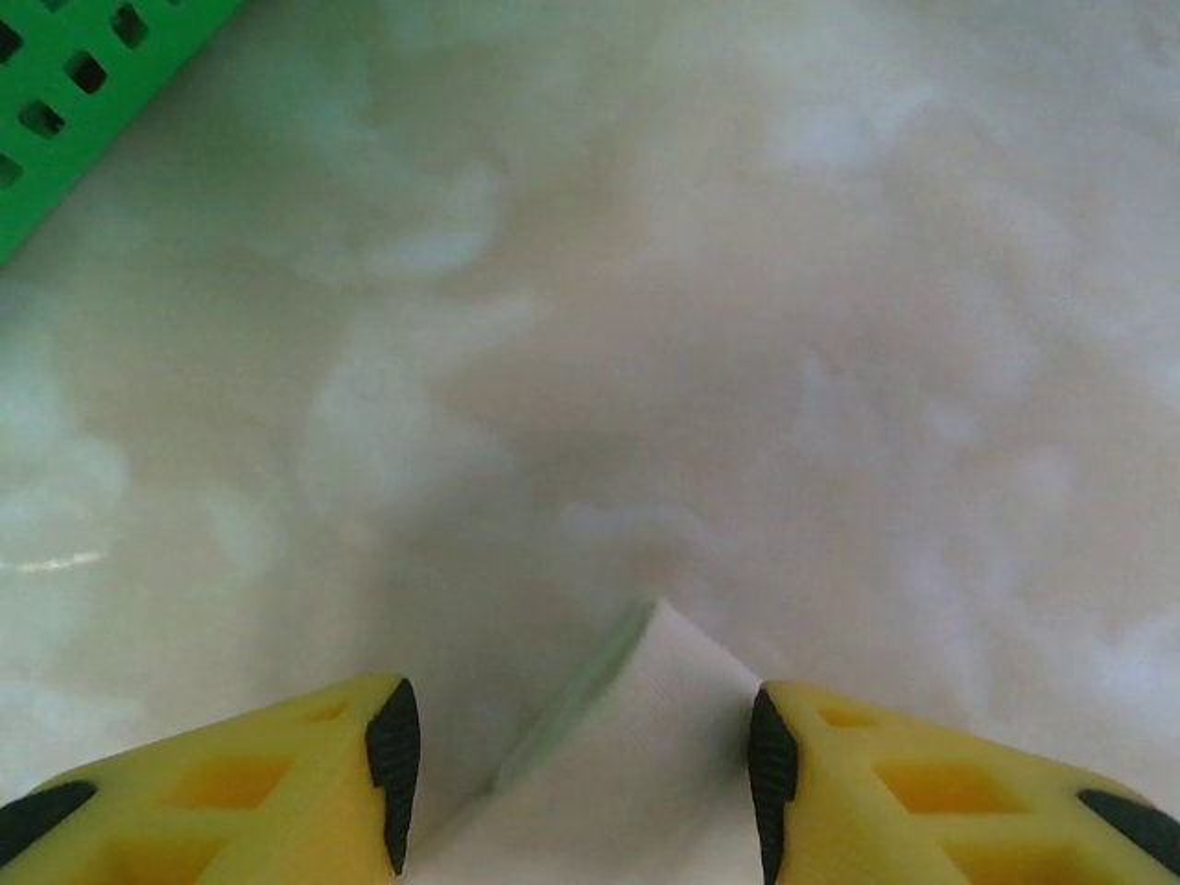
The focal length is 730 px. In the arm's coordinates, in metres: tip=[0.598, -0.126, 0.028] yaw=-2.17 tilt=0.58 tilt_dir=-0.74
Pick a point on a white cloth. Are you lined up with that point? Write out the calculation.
White cloth: at (637, 797)
Where the gripper would land: (580, 703)
Error right in the image ≈ 0.008 m
Error up in the image ≈ -0.013 m
Image right, in the arm's axes = (cos(yaw), sin(yaw)) = (cos(-2.17), sin(-2.17)) = (-0.564, -0.826)
Image up, in the arm's axes = (-sin(yaw), cos(yaw)) = (0.826, -0.564)
Move = error right × image right + error up × image up = 0.008 × (-0.564, -0.826) + (-0.013) × (0.826, -0.564) = (-0.015, 0.001) m
New position = tip + move = (0.598, -0.126) + (-0.015, 0.001) = (0.583, -0.125) m
Distance to move = √((-0.015)² + 0.001²) = 0.015 m
Lined up (within 0.02 m)? 0.015 < 0.02, so yes
